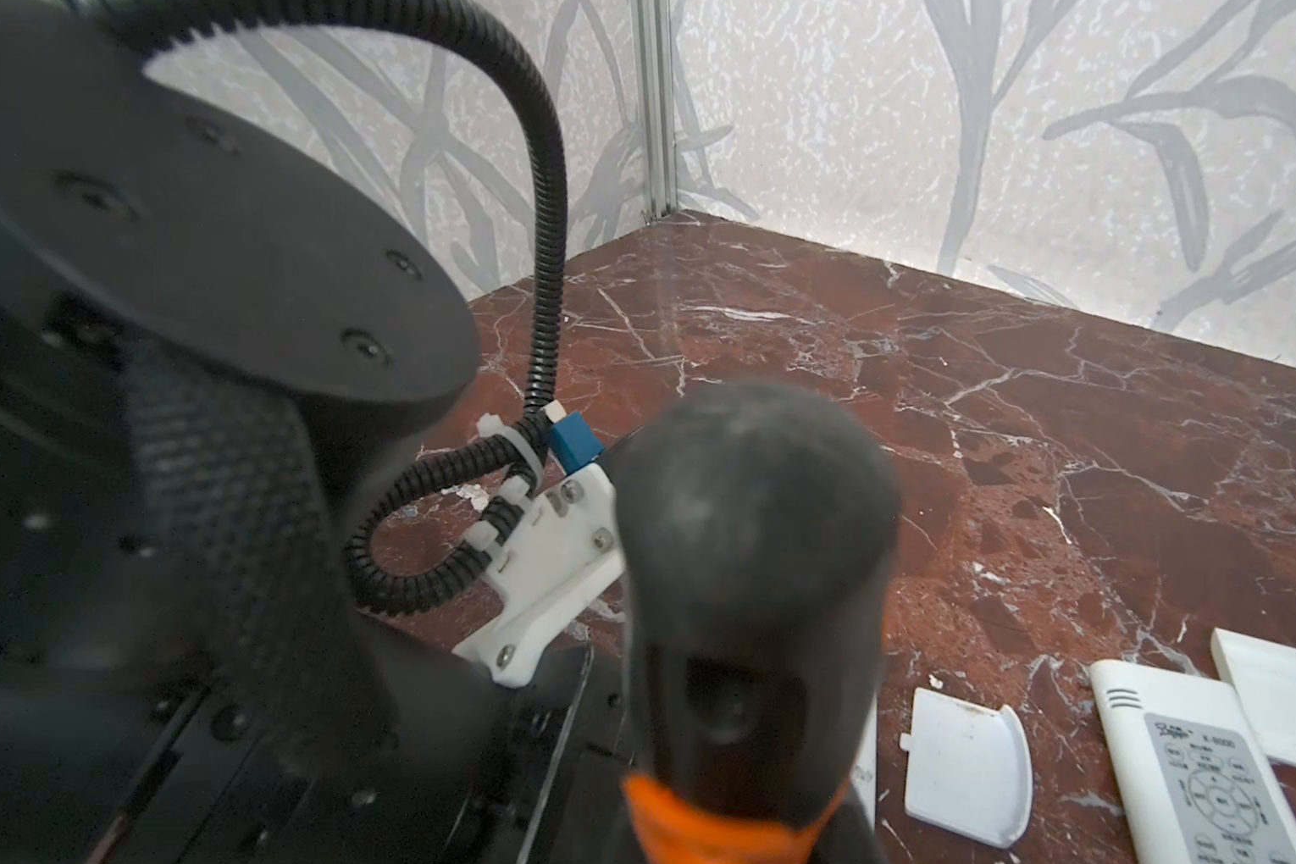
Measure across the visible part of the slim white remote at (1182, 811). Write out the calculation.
True size ≈ 5.7 cm
Opposite edges: (1130, 827), (1277, 783)
Size in pixels = √((1277 - 1130)² + (827 - 783)²) = 153 px
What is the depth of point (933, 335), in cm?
49.2
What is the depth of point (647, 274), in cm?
58.2
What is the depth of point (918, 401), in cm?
41.6
